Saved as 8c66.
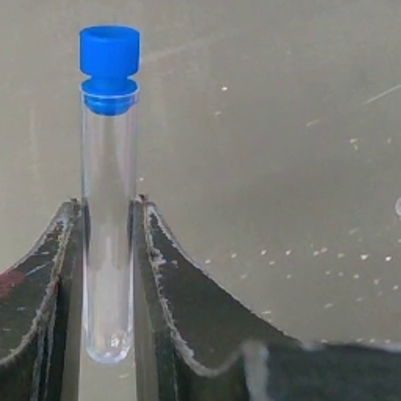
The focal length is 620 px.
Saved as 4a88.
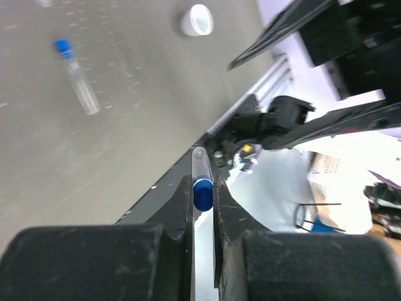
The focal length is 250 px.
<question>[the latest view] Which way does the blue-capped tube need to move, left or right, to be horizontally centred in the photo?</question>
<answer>right</answer>
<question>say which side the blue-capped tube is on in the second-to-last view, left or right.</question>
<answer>left</answer>
